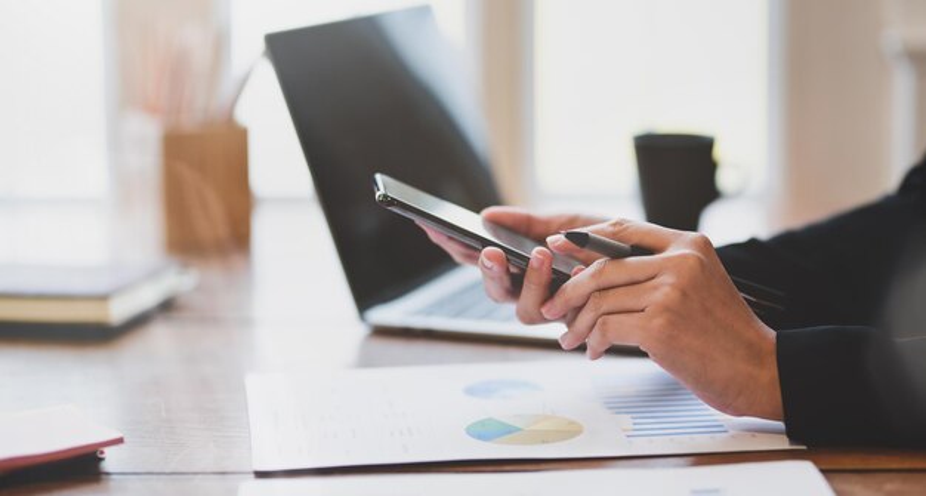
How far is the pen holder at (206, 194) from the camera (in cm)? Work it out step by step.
Opposite edges: (211, 121), (217, 252)
Physical size ≈ 17.5 cm
Size in pixels = √((217 − 211)² + (252 − 121)²) = 131 px
Focal length ≈ 1150 px
Distance = focal length × physical size / size in pixels = 1150 × 17.5 / 131 = 153.6 cm
